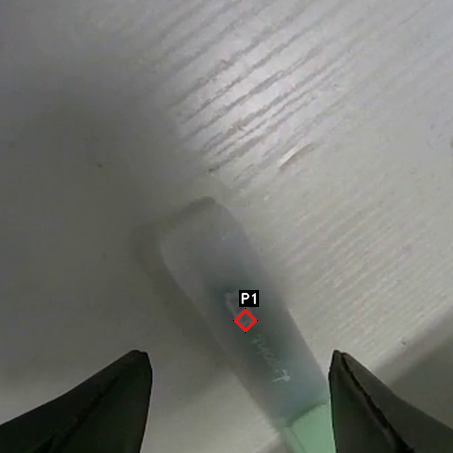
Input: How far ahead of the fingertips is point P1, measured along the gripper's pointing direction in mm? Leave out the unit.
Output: 15
